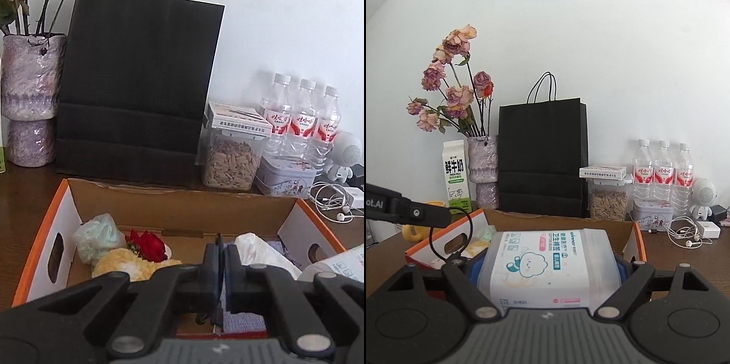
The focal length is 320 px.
the black paper bag at (139, 93) camera range: 511 mm
nearer item, the open cardboard box at (71, 204) vs the red flower at (149, 244): The red flower
farther object (the seed jar at (230, 162) | the surface at (284, 350)): The seed jar at (230, 162)
